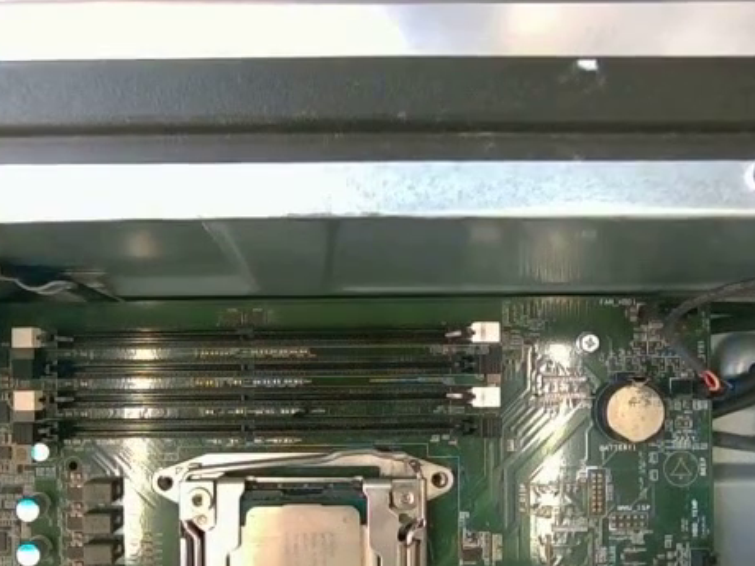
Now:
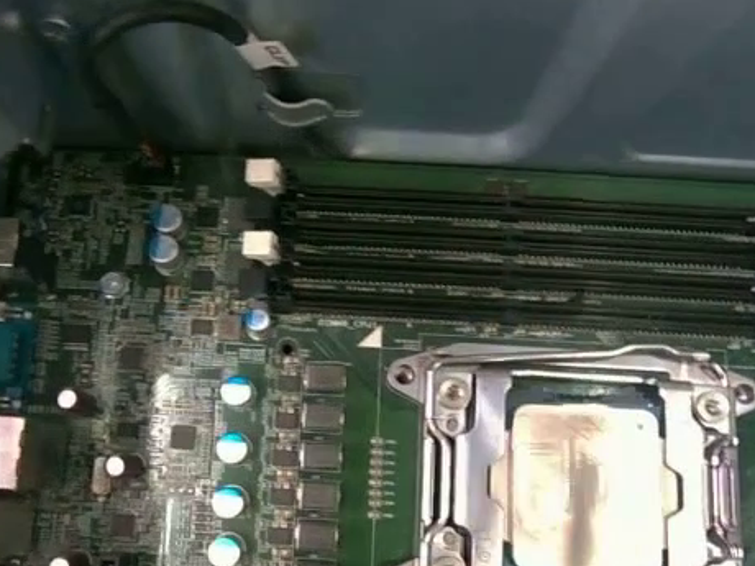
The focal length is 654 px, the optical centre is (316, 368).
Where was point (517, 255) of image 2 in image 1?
[254, 377]
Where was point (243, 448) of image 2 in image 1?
[38, 551]
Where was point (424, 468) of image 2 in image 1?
[181, 557]
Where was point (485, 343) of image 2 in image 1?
[229, 452]
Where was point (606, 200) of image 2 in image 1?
[328, 323]
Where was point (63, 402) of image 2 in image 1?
out of view
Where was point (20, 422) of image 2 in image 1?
out of view
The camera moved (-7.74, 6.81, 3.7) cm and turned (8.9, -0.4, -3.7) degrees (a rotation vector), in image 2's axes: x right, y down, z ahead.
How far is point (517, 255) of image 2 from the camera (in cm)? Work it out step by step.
In image 1: (254, 377)
Lens distortion: small
Corrected for the turn = (254, 377) rotated by (-8.9, 0.4, 3.7) degrees = (254, 476)
Parallax in x = 254 - 517 = -263 px
Pixels from centre = 254 - 316 = -62 px
Depth = (focal length * move right - pixels from centre * move ahead) / parallax = (654 * (-7.74) - (-62) * 3.7) / (-263) = (-5061.96 - (-229.4)) / (-263) = -4832.56 / (-263) = 18.4 cm
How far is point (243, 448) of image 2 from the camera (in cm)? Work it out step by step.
In image 1: (38, 551)
Lens distortion: small
Corrected for the turn = (38, 551) rotated by (-8.9, 0.4, 3.7) degrees = (13, 646)
Parallax in x = 13 - 243 = -230 px
Pixels from centre = 13 - 316 = -303 px
Depth = (focal length * move right - pixels from centre * move ahead) / parallax = (654 * (-7.74) - (-303) * 3.7) / (-230) = (-5061.96 - (-1121.1)) / (-230) = -3940.86 / (-230) = 17.1 cm
